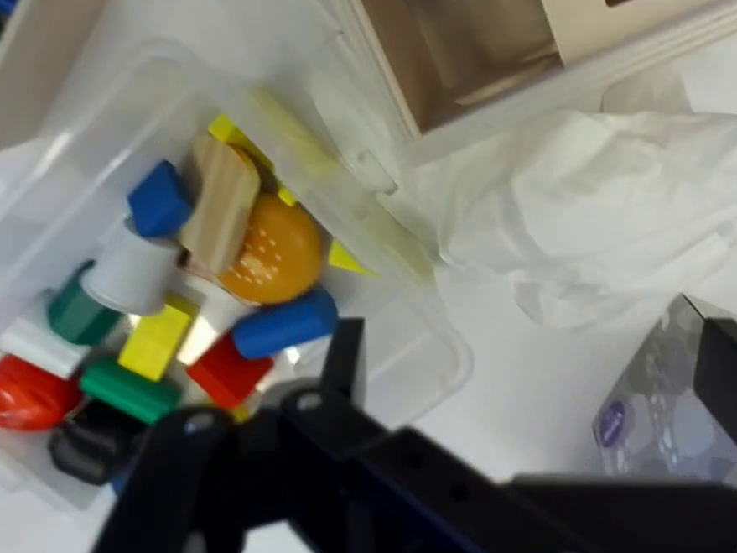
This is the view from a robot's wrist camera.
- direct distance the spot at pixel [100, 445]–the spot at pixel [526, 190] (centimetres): 33
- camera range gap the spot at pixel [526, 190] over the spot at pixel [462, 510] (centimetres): 24
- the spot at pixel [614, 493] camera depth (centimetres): 9
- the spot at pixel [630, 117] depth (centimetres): 29
